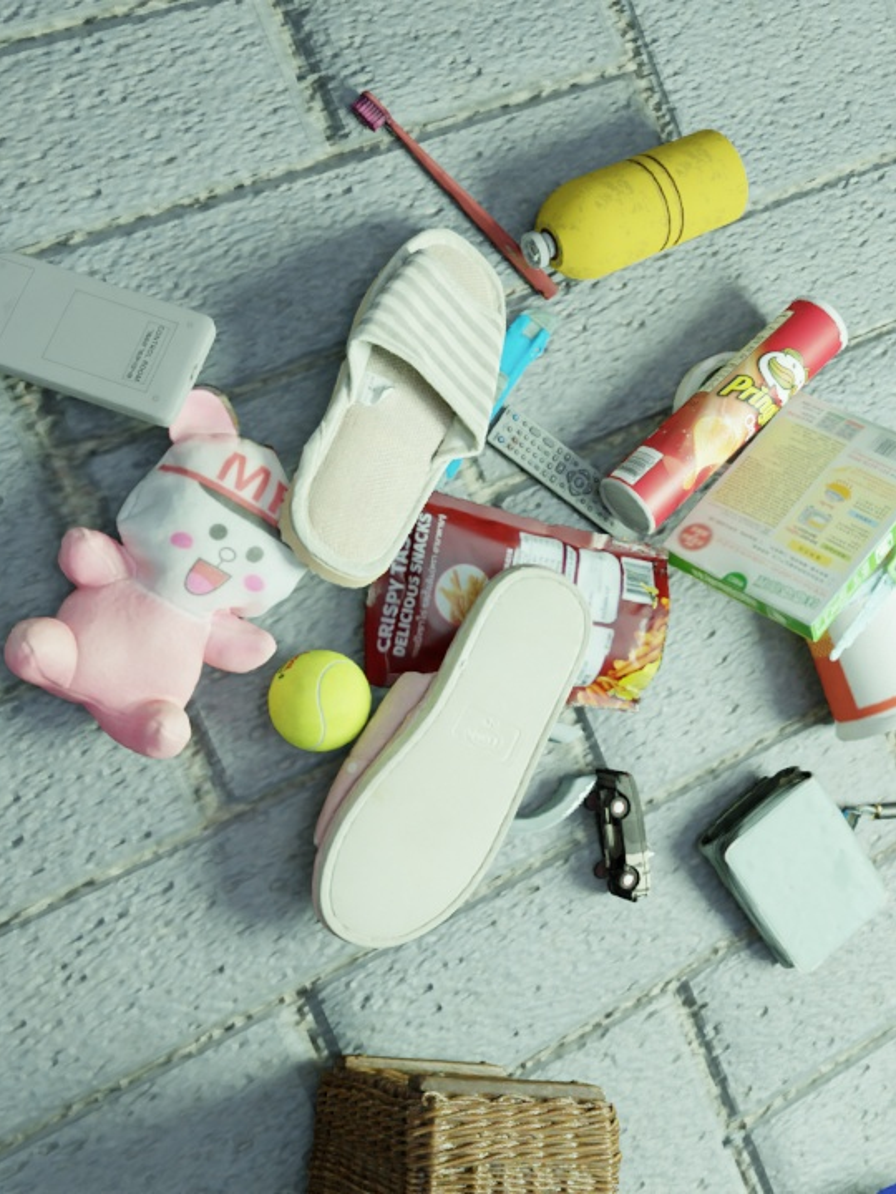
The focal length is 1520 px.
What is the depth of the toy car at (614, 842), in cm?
107.0
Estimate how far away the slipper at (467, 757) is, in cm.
98.8
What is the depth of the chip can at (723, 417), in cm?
108.8
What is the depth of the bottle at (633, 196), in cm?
107.7
